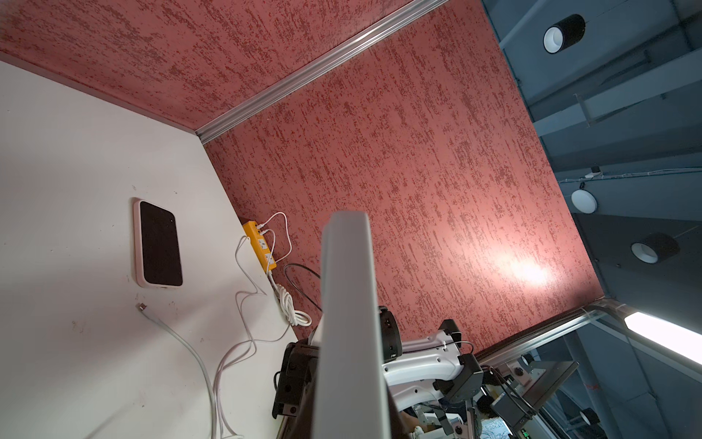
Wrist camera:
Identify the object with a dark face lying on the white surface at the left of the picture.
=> It is a smartphone with a dark screen and a light pinkish edge.
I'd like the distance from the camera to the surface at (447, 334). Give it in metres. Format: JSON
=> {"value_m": 0.46}
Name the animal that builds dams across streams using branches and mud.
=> The beaver.
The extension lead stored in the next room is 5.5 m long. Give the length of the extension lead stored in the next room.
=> The extension lead is 5.5 m long.
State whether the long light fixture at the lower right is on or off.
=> It's on.
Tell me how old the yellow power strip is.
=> I can't tell the power strip's age from the photo.
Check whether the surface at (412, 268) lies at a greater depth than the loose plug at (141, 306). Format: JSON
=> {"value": true}
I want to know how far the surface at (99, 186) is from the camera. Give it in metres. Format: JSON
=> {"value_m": 0.38}
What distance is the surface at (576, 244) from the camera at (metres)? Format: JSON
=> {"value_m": 0.78}
